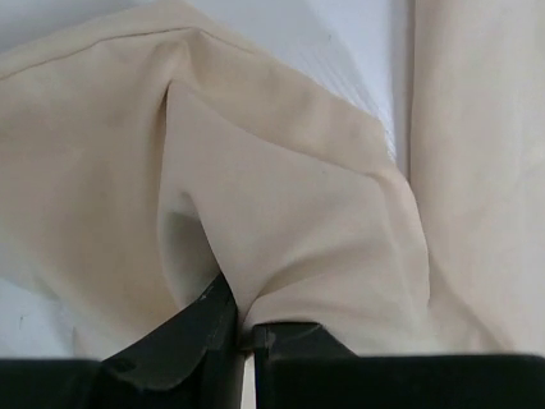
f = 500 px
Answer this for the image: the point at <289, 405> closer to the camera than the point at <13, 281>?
yes
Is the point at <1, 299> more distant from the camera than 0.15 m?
yes
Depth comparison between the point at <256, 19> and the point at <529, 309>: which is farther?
Looks like the point at <529, 309>.
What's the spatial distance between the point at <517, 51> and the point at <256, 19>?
It's about 0.146 m.
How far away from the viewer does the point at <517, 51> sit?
I'd say 0.276 m.
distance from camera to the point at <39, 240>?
Roughly 0.242 m.
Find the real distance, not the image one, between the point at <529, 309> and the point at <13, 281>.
About 0.314 m, straight-line.
